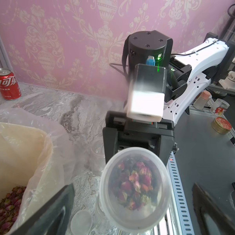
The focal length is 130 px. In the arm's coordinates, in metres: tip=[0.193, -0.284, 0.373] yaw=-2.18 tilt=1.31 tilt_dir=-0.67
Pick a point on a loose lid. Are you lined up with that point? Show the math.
Loose lid: at (81, 222)
Going straight down, the gripper lands at: (130, 194)
Gap right in the picture ≈ -0.062 m
Gap up in the picture ≈ 0.045 m, ignoring height (the point only appears below the landing spot because of the viewpoint)
Picture right, in the arm's axes = (cos(yaw), sin(yaw)) = (cos(-2.18), sin(-2.18)) = (-0.572, -0.820)
Picture up, in the arm's axes = (-sin(yaw), cos(yaw)) = (0.820, -0.572)
Move = gap right × picture right + gap up × picture up = -0.062 × (-0.572, -0.820) + 0.045 × (0.820, -0.572) = (0.072, 0.025) m
Goal = tip + move = (0.193, -0.284) + (0.072, 0.025) = (0.265, -0.259) m
Length of the move = √(0.072² + 0.025²) = 0.076 m
Lined up (within 0.02 m)? 0.076 ≥ 0.02, so no
